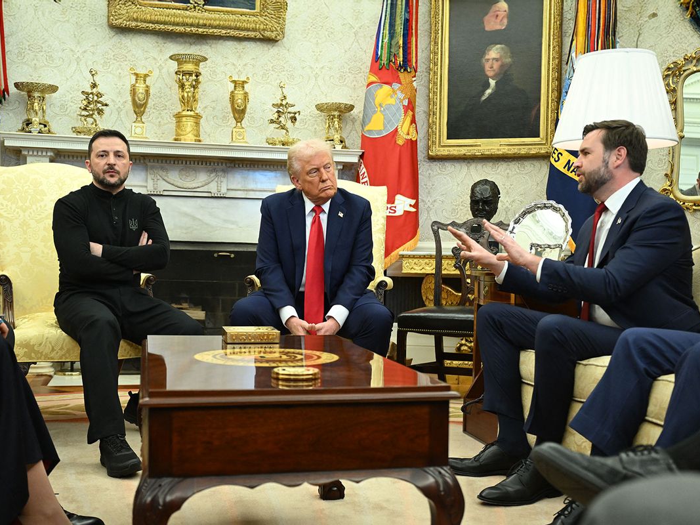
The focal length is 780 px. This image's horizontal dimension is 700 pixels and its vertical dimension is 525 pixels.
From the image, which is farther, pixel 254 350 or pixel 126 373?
pixel 126 373

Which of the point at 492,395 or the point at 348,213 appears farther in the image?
the point at 348,213

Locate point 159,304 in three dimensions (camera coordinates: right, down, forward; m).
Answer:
(-0.88, 0.20, 3.59)

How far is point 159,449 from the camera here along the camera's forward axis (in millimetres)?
1710

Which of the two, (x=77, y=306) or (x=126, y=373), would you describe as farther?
(x=126, y=373)

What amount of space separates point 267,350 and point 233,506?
59 centimetres

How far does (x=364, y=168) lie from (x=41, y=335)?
9.90ft

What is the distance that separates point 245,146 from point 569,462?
439 cm

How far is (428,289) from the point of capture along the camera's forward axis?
5545 millimetres

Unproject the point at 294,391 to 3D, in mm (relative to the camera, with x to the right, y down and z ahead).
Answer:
(-127, 298, 1801)

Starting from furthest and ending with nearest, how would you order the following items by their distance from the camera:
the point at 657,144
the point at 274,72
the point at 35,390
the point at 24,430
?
the point at 274,72, the point at 35,390, the point at 657,144, the point at 24,430

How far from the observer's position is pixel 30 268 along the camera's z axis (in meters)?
3.91

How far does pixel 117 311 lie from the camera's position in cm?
348

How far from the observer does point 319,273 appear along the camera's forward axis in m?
3.71

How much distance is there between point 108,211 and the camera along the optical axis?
370 cm

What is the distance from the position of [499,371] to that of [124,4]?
13.2 feet

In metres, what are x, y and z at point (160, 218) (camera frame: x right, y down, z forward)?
(-0.95, -0.22, 3.88)

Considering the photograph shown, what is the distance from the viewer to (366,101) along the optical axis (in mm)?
5789

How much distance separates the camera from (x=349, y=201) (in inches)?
150

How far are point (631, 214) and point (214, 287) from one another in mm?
3330

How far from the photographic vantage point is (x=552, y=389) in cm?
277

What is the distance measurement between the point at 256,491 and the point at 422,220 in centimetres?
363

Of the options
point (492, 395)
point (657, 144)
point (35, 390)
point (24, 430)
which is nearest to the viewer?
point (24, 430)
